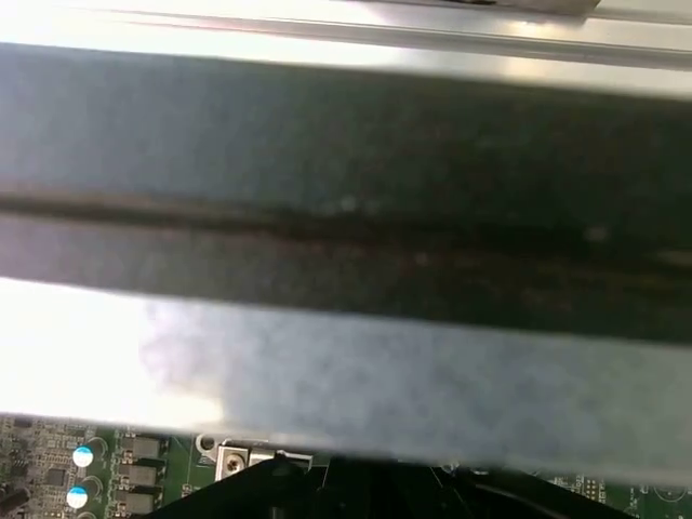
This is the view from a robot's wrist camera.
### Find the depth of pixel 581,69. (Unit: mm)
204 mm

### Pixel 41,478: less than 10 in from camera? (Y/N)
Y

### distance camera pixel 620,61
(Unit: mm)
203 mm

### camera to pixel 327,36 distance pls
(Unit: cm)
20.7 cm

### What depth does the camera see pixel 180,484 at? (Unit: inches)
6.6 in

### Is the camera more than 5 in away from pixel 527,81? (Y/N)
Y

